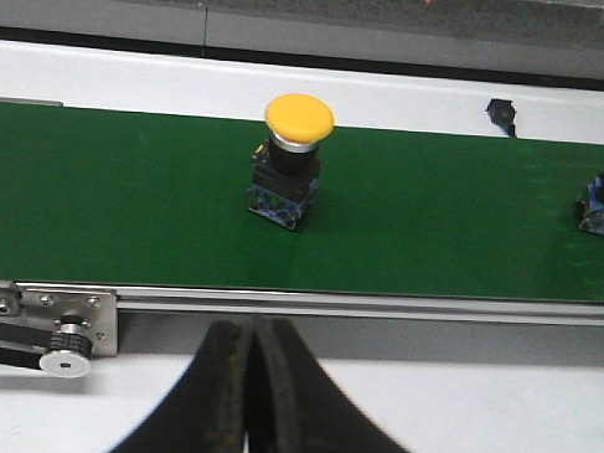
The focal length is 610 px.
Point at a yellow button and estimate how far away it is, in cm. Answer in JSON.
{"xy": [297, 117], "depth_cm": 32.2}
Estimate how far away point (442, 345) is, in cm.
41.0
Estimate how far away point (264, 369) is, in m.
0.10
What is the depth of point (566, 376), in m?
0.41
